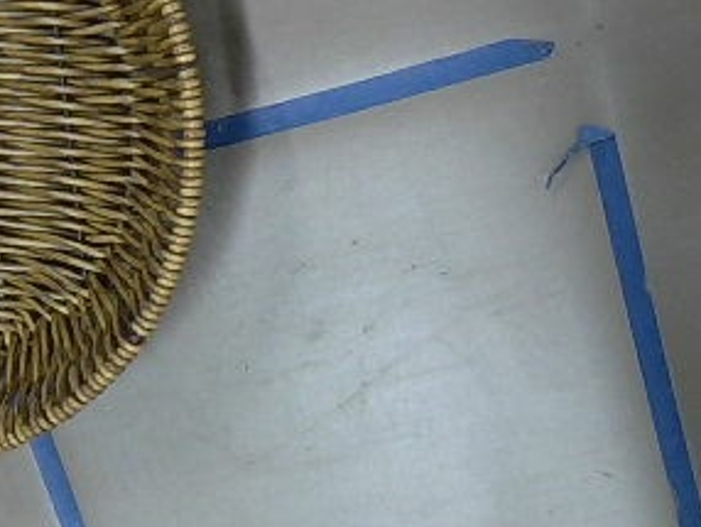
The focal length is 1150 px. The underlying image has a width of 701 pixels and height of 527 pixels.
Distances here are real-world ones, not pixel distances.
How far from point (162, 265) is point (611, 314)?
157 mm

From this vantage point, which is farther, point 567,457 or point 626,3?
point 567,457

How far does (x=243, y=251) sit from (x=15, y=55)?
4.01 inches

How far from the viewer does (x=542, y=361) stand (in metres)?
0.414

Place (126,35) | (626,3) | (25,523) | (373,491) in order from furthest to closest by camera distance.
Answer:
(25,523), (373,491), (126,35), (626,3)

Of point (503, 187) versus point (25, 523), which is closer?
point (503, 187)

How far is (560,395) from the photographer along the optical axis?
1.361 feet

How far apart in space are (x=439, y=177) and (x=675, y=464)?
0.451 feet

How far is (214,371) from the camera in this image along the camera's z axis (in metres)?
0.439

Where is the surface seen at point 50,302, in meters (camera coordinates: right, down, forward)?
(-0.108, 0.015, 0.436)

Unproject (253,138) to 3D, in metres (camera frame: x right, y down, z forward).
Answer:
(-0.033, -0.044, 0.416)

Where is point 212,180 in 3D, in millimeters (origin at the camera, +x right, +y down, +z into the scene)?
(-49, -29, 423)

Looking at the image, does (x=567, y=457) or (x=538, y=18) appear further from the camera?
(x=567, y=457)

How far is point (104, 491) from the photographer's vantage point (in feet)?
1.507

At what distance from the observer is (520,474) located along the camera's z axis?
0.424 m

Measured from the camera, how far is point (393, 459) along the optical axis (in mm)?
433

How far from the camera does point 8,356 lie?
43.9 centimetres

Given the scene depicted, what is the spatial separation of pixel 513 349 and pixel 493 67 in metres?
0.101

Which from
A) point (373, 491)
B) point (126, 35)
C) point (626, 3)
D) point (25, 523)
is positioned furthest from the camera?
point (25, 523)

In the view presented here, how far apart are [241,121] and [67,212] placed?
2.78 inches

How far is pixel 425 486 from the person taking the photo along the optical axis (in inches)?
17.05

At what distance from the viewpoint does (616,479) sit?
41.7 cm

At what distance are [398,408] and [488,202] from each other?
0.280ft
